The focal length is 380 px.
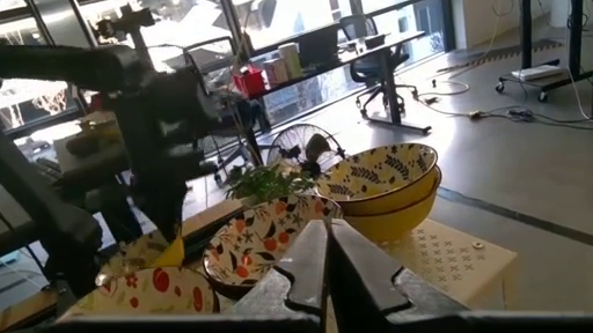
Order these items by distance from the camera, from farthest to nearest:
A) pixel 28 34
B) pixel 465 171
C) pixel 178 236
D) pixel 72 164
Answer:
pixel 28 34 > pixel 465 171 > pixel 72 164 > pixel 178 236

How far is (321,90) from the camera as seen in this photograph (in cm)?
409.1

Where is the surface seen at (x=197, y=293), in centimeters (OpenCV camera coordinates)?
(-7.5, 9.6, 28.1)

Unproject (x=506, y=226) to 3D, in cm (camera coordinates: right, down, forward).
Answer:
(112.3, 31.9, 199.7)

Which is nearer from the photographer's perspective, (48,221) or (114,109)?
(114,109)

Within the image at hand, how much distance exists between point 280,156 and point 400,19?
3.409 meters

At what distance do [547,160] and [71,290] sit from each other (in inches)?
108.59

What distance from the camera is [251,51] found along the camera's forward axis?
3.673 meters

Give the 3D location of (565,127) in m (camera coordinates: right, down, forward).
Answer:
(2.034, -0.292, 2.825)

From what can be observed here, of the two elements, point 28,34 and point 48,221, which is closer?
point 48,221

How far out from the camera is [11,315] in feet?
2.292

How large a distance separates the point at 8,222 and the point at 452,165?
2614 millimetres

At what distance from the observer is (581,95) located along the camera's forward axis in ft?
10.684

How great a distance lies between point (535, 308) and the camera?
4.900ft

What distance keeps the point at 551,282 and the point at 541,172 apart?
102.0 centimetres

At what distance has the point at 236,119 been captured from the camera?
115.20 inches

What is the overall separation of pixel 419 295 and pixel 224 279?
26.7 cm

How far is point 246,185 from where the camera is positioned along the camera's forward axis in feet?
2.260

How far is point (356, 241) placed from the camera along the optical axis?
0.293 feet

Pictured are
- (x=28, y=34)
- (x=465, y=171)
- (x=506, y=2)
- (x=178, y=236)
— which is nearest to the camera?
(x=178, y=236)

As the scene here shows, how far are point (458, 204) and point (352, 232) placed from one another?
2417mm

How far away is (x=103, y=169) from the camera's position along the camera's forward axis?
1.030 meters

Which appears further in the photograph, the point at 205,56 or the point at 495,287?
the point at 205,56
